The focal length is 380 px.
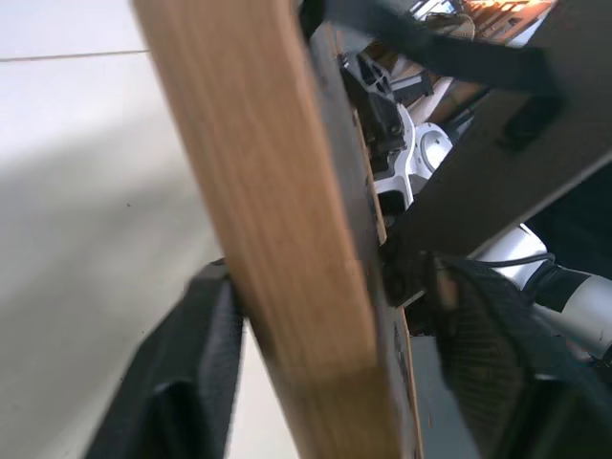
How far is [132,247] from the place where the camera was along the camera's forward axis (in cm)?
26.5

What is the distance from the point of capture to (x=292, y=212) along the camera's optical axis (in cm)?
7.2

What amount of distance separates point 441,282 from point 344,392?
0.103 ft

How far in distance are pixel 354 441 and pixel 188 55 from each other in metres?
0.086

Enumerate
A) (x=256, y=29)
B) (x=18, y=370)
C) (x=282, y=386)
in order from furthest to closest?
(x=18, y=370) > (x=282, y=386) > (x=256, y=29)

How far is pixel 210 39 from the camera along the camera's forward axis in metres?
0.063

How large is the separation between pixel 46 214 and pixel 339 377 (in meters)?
0.230

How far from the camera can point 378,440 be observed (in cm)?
8.5

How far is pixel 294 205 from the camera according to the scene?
2.80 inches

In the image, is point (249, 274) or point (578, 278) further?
point (578, 278)

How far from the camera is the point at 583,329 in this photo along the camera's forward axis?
12.42 inches

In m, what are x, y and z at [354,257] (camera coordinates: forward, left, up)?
(0.075, -0.010, -0.005)

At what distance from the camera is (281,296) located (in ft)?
0.250

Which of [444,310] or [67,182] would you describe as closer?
[444,310]

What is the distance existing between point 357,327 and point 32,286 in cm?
20.7

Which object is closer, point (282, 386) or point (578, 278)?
point (282, 386)

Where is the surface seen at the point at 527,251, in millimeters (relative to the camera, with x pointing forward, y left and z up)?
(350, -207, -19)

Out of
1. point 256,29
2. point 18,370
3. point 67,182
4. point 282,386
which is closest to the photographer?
point 256,29

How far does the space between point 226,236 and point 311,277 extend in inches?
0.73

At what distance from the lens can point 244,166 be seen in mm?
71

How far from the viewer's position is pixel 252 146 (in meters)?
0.070

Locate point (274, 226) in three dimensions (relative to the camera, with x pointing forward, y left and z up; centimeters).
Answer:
(7.3, 0.6, 0.1)
